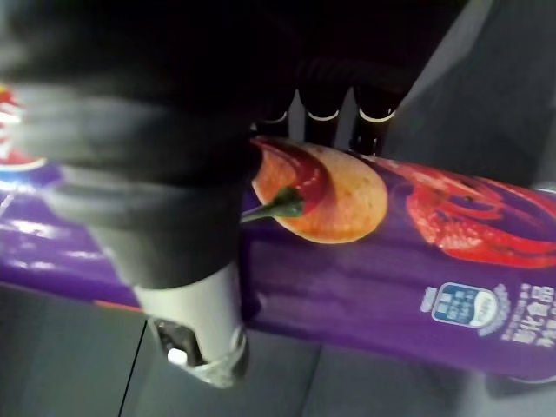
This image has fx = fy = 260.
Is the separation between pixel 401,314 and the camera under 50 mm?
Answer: no
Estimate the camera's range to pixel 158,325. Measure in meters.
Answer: Roughly 0.07 m from the viewpoint.
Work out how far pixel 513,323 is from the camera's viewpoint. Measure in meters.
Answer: 0.08 m.
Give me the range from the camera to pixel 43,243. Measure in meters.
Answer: 0.08 m, roughly.
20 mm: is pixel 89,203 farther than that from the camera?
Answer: yes
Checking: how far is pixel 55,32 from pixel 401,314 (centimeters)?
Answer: About 10 cm apart.
